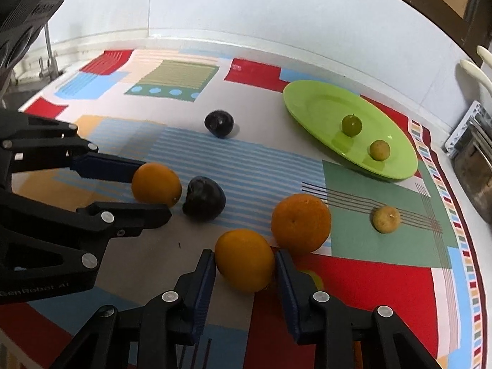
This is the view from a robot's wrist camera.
Of the green plate and the yellowish fruit at pixel (379, 149), the shallower in depth is the yellowish fruit.
The vector from the green fruit at pixel (351, 125) to the yellowish fruit at pixel (379, 149) has a length of five centimetres.
A grasp on the dark plum requires a jaw opening of about three centimetres.
